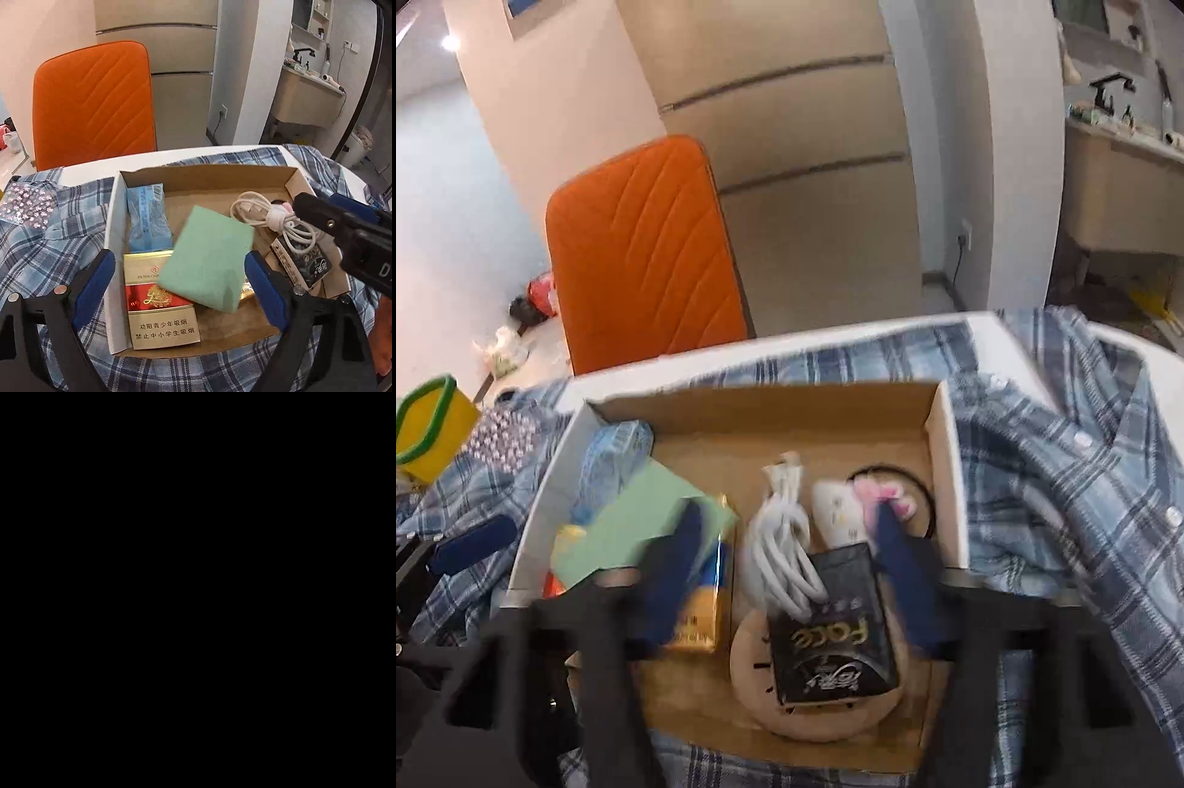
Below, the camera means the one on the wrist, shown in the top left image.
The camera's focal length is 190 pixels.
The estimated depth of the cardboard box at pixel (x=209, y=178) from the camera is 223 mm.
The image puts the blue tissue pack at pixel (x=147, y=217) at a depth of 166 mm.
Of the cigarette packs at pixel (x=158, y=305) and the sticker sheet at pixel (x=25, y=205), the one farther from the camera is the sticker sheet.
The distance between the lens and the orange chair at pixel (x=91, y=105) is 358 mm.
